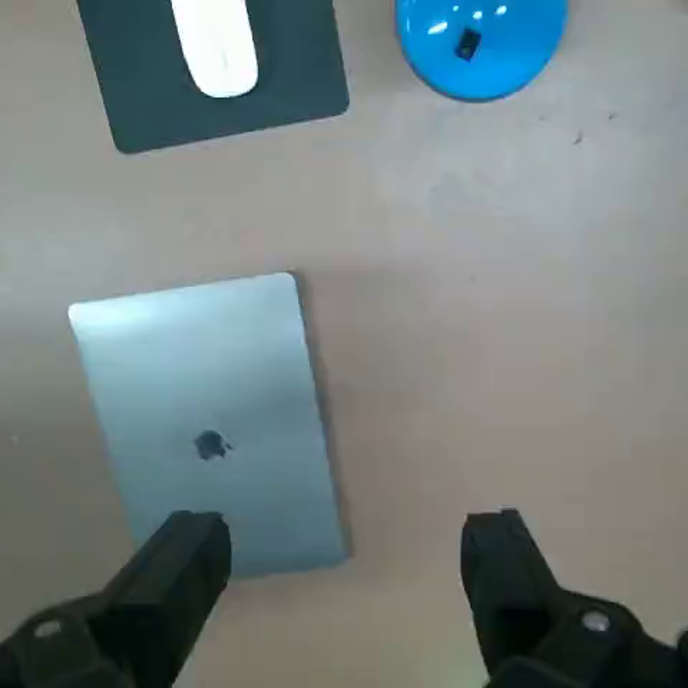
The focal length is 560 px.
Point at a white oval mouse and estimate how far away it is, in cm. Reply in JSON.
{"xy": [218, 50], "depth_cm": 44.3}
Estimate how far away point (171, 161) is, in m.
0.485
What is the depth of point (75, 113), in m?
0.475
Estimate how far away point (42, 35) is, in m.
0.461
